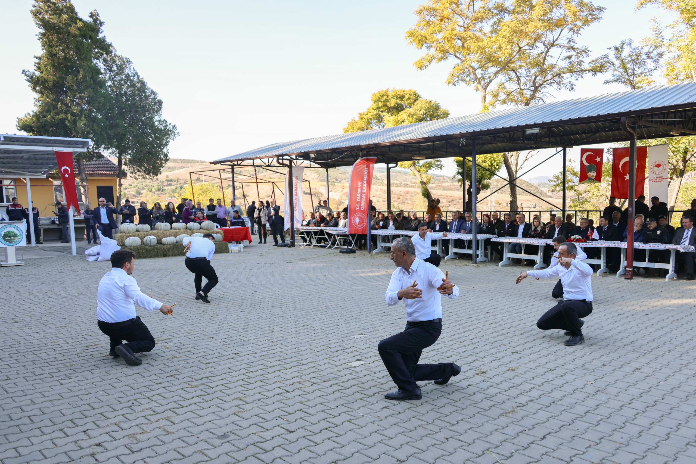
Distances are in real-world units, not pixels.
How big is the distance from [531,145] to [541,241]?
185 inches

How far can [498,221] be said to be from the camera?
1444cm

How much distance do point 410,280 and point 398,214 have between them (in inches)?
535

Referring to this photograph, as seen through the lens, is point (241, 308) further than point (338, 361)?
Yes

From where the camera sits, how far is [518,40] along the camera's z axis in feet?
75.0

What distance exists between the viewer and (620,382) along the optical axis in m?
4.59

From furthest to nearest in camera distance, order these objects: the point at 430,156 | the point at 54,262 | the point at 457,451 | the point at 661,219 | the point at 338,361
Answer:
the point at 430,156
the point at 54,262
the point at 661,219
the point at 338,361
the point at 457,451

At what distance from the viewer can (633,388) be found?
445 centimetres

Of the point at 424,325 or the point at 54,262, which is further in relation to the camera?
the point at 54,262

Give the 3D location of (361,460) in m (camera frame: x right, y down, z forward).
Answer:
(0.10, 1.59, 3.25)

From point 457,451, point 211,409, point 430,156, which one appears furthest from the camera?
point 430,156

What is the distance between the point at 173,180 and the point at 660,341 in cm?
8175

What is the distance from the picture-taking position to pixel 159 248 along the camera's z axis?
16703 millimetres

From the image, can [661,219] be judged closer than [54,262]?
Yes

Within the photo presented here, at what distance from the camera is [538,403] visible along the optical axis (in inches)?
163

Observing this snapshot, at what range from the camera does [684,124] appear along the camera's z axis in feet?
38.9

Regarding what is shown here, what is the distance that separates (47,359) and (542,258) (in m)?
11.2

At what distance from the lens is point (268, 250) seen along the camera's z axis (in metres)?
18.6

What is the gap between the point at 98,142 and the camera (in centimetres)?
3142

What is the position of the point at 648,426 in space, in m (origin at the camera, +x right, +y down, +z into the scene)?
(2.36, 1.53, 3.66)

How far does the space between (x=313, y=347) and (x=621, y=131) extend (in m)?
11.9

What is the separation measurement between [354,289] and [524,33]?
18.6 meters

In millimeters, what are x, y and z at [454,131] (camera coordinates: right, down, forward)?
(2990, -2804, 13062)
